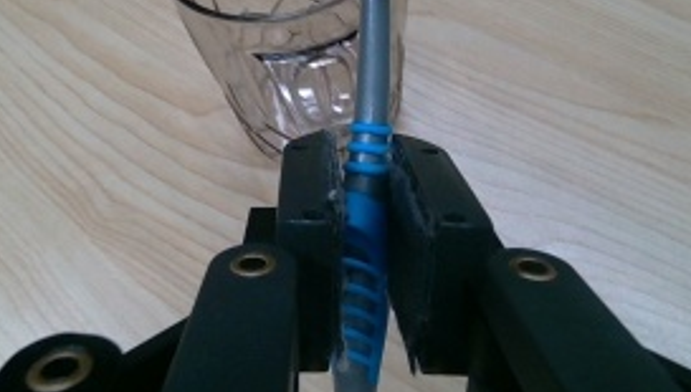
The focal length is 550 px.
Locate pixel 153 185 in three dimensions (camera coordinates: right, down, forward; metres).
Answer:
(-0.086, -0.005, 0.240)

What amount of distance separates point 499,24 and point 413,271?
206 millimetres

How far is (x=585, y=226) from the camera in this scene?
21.6cm

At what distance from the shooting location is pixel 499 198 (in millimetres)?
223

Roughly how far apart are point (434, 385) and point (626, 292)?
0.08 metres

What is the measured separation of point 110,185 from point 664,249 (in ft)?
0.74

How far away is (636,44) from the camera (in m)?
0.25

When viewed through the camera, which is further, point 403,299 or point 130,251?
point 130,251

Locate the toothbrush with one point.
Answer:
(363, 201)

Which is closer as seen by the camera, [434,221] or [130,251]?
[434,221]

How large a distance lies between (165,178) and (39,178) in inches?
2.47

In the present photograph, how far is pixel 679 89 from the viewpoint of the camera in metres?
0.24

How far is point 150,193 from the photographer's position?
23.8cm

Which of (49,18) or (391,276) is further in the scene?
(49,18)

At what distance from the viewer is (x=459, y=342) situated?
0.08 meters

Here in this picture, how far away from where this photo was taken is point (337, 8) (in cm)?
14.0

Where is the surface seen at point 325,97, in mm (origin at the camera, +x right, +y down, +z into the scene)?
(-7, -32, 174)

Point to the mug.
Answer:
[287,11]

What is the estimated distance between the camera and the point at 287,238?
8.0cm
